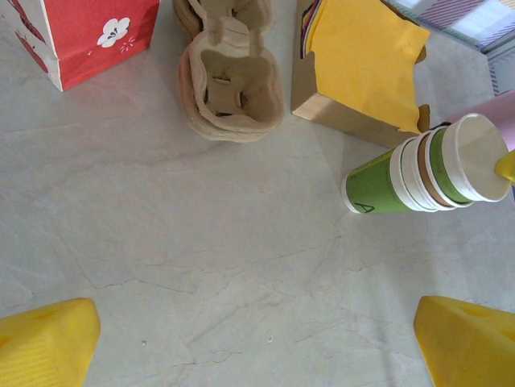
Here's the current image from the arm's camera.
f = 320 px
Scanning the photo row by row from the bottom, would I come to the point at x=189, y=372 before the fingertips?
yes
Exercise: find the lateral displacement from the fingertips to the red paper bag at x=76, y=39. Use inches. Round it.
6 left
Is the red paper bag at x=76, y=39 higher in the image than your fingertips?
yes
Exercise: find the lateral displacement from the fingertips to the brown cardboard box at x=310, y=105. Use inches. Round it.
3 right
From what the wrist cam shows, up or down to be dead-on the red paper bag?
up
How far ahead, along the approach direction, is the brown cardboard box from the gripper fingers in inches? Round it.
14
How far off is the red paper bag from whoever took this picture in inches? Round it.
10
